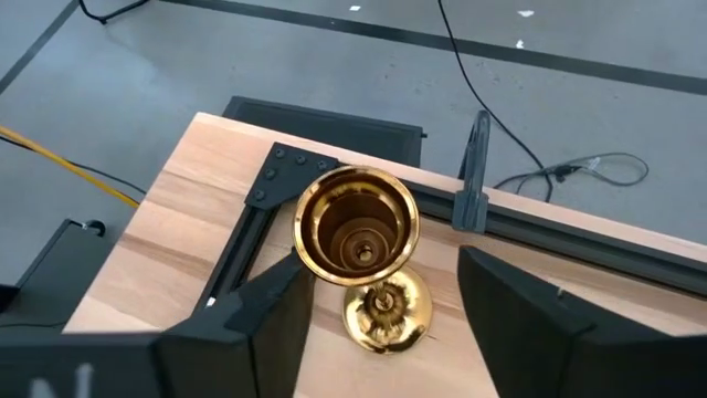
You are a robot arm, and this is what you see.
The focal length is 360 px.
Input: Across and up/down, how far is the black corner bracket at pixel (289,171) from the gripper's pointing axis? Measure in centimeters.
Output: left 6.7 cm, down 2.3 cm
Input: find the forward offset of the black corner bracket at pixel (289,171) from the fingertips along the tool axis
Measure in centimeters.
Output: 19.4 cm
